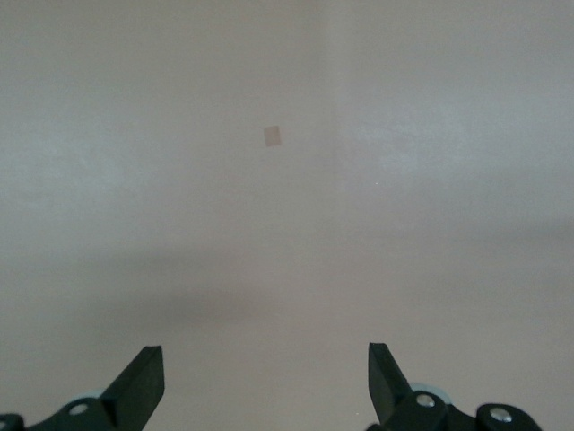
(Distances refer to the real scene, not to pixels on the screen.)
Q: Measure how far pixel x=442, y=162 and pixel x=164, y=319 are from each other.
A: 50.5 centimetres
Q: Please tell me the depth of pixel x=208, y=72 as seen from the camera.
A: 52.3 centimetres
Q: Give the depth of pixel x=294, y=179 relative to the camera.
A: 53.9 centimetres
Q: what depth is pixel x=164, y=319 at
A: 55.9 centimetres
